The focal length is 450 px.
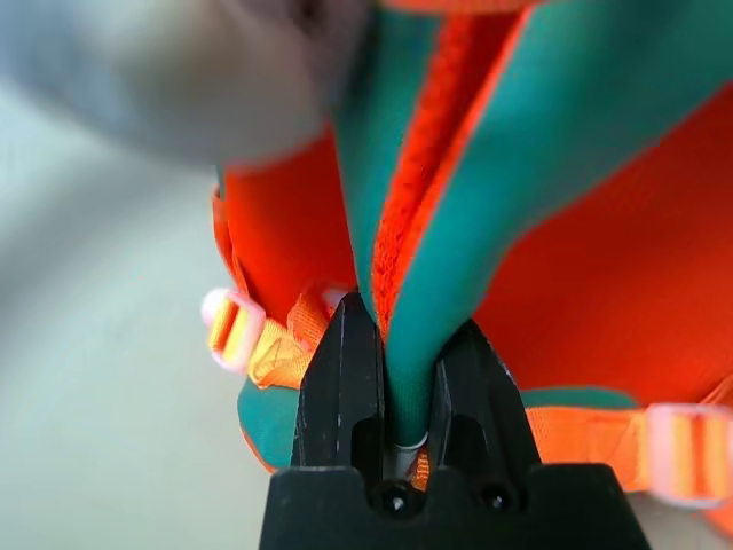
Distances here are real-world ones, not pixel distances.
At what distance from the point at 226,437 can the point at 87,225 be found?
0.216m

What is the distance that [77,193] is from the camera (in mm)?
373

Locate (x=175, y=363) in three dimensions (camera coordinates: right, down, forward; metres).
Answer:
(-0.109, 0.053, 0.267)

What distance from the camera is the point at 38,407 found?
25.2 centimetres

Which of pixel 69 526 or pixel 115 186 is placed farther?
pixel 115 186

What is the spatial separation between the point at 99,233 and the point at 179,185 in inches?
2.86

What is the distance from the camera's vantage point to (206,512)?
215 millimetres

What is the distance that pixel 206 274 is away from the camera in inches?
12.23

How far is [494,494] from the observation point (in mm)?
66

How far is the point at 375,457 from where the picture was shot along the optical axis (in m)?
0.080

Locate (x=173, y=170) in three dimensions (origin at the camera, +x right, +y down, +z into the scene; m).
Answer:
(-0.160, -0.089, 0.388)

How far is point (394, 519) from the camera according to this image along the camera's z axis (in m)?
0.061

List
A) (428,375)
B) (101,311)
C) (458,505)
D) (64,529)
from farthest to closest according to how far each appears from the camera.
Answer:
(101,311), (64,529), (428,375), (458,505)

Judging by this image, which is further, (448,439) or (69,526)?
(69,526)

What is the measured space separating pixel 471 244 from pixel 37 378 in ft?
0.941

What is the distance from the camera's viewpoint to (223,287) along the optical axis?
0.302 m

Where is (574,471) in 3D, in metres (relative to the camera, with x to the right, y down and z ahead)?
(0.032, 0.029, 0.066)

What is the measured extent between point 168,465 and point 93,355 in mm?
91

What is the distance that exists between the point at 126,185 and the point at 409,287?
36.4cm

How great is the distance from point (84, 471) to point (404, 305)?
0.226 meters

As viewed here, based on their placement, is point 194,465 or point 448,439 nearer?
point 448,439

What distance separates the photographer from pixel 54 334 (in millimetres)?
284

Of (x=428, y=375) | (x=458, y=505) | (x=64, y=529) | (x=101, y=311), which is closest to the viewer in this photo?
(x=458, y=505)
